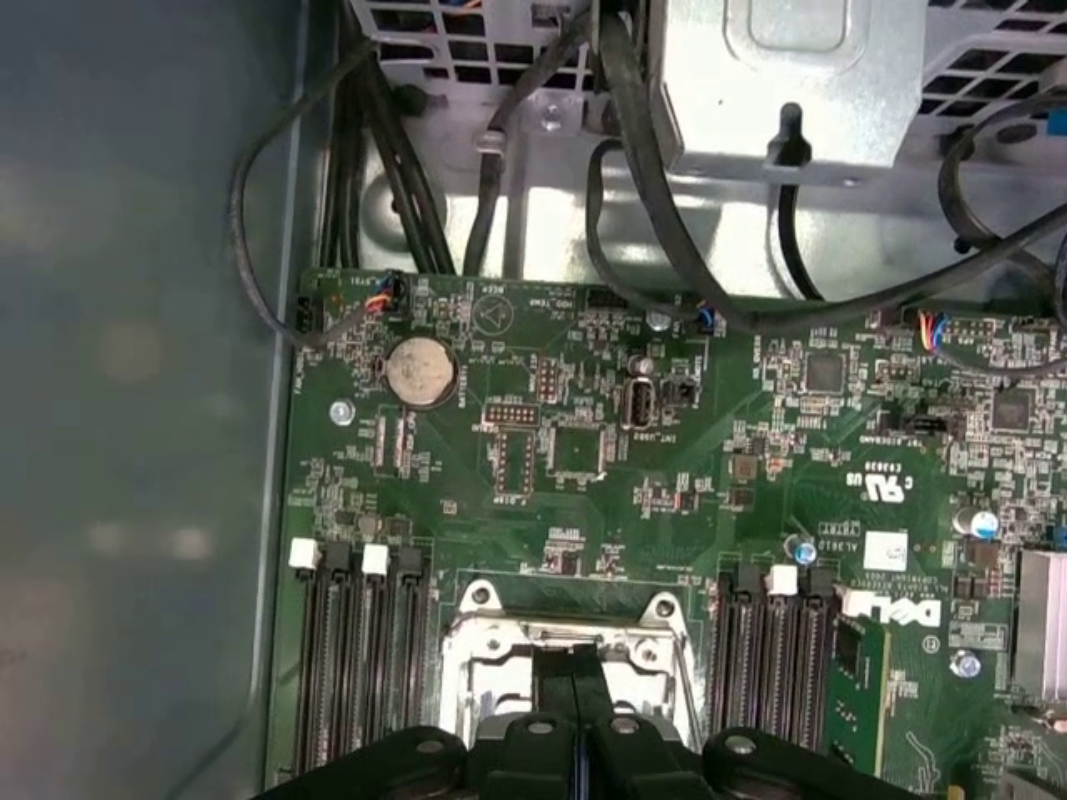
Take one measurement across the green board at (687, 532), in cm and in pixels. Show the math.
Physical size ≈ 22.4 cm
Endpoints: (286, 487), (1015, 569)
Apparent size = √((1015 − 286)² + (569 − 487)²) = 734 px
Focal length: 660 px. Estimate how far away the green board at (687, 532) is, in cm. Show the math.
Distance from the camera = focal length × physical size / apparent size = 660 × 22.4 / 734 = 20.1 cm
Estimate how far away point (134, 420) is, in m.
0.13
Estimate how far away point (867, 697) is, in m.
0.17
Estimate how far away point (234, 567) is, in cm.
17.8
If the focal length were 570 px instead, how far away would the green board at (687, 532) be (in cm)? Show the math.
Distance from the camera = focal length × physical size / apparent size = 570 × 22.4 / 734 = 17.4 cm
